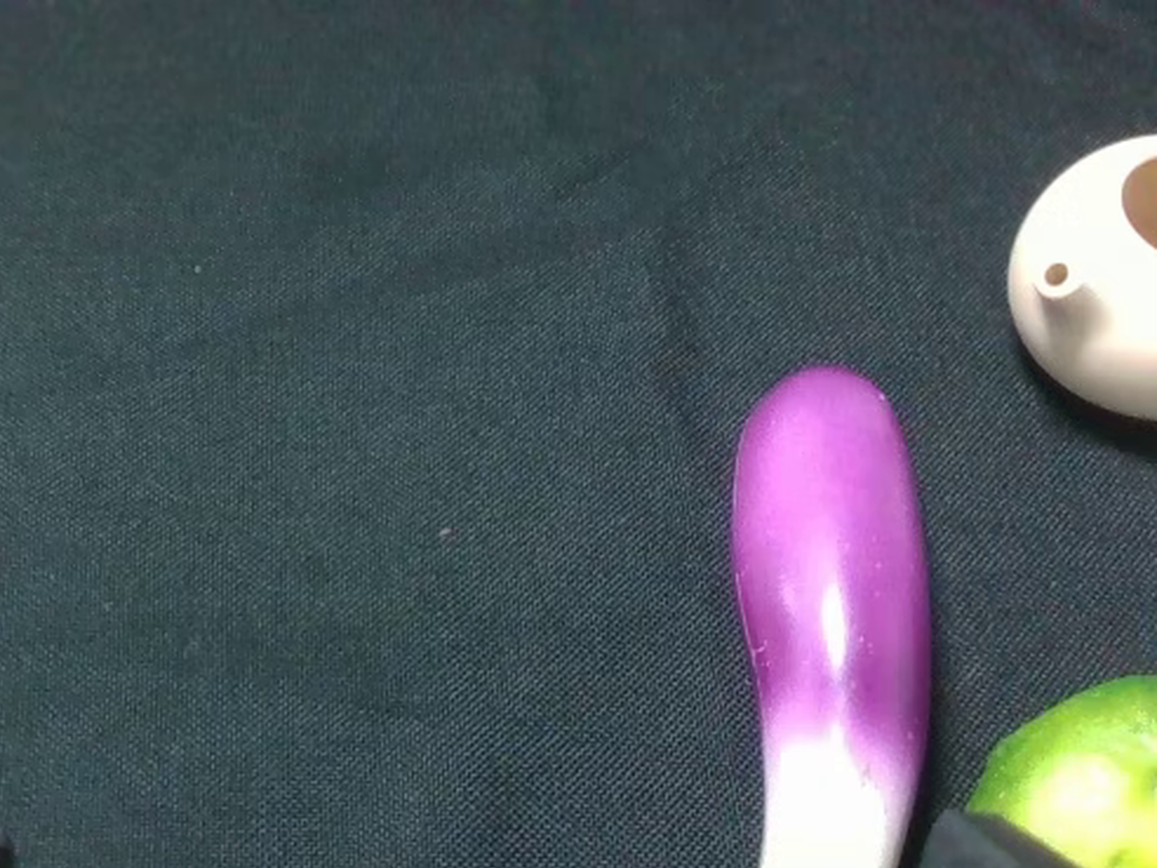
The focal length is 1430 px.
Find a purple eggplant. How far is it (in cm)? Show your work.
Location: (831, 553)
Edge pixels: (761, 727), (925, 729)
Apparent size = √((925 - 761)² + (729 - 727)²) = 164 px
True size ≈ 4.0 cm
Depth = focal length × true size / apparent size = 1430 × 4.0 / 164 = 34.9 cm
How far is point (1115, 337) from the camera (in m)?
0.403
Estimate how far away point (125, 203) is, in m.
0.496
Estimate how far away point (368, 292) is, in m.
0.472
